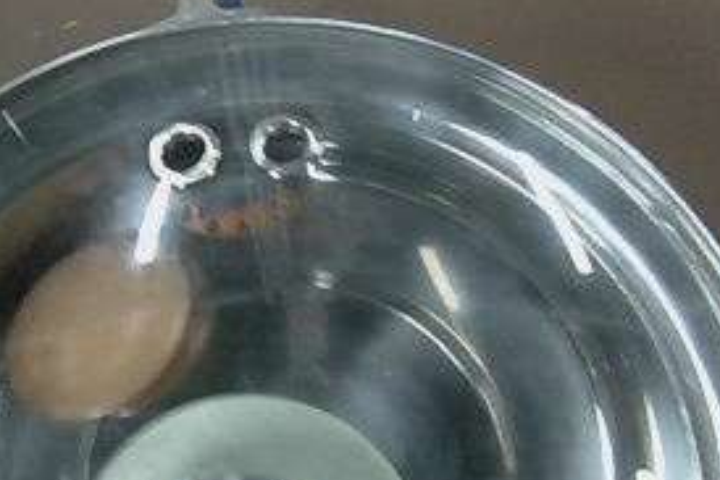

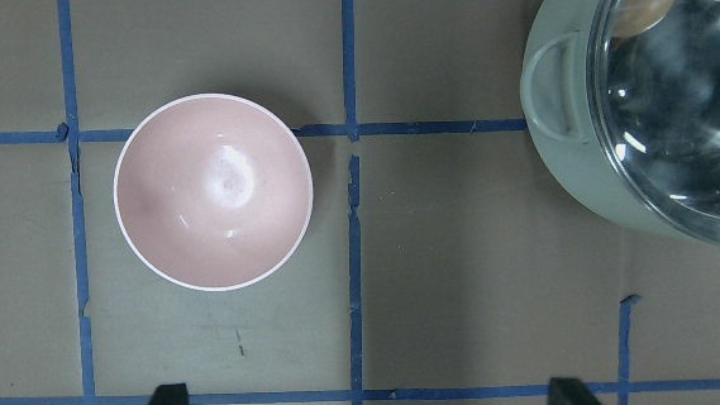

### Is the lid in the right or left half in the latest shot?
Right.

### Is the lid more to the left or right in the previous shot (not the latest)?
Left.

